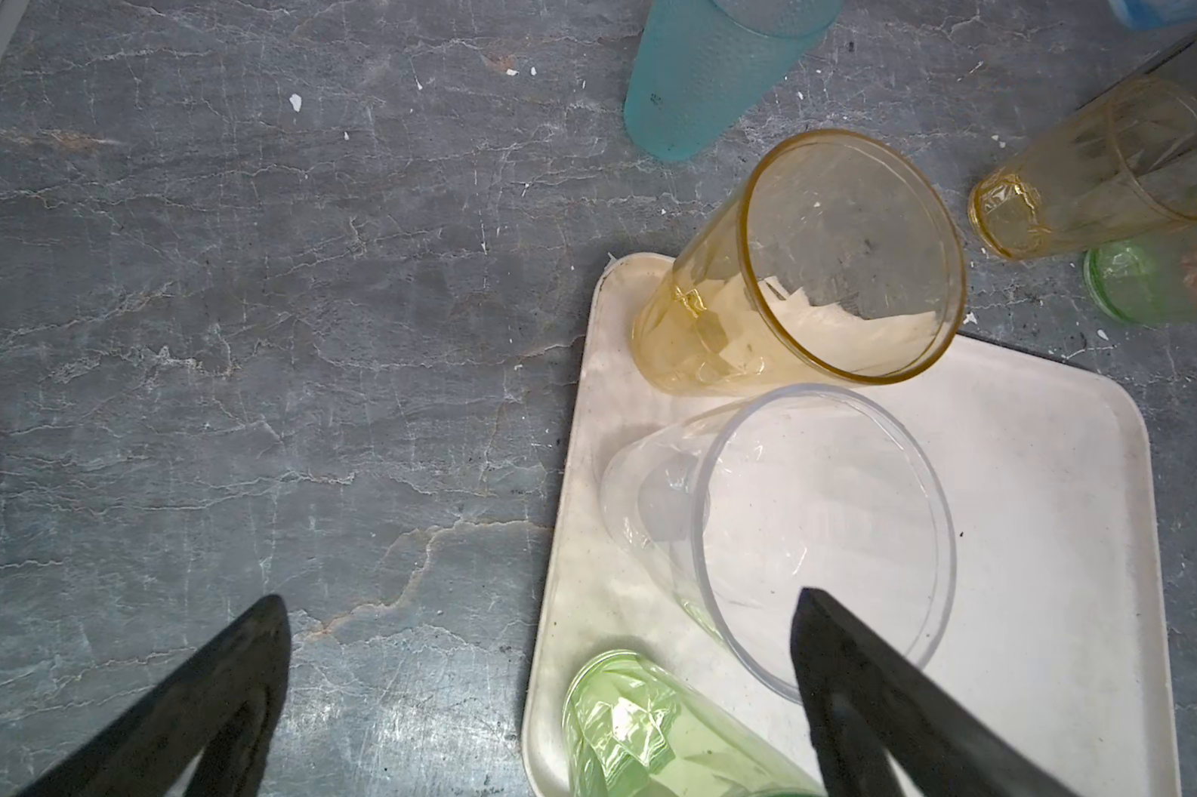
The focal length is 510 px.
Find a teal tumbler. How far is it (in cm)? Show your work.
Position in the image: (717, 17)
Edge pixels: (655, 1), (798, 59)
Apparent size = sqrt((798 - 655)^2 + (59 - 1)^2) = 154 px
Physical size: about 7.1 cm
Distance = focal length * physical size / apparent size = 510 * 7.1 / 154 = 23.5 cm
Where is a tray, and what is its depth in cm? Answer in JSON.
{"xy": [1050, 659], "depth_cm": 30.2}
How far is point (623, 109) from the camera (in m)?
0.33
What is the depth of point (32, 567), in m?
0.23
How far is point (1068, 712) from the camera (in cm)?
29.7
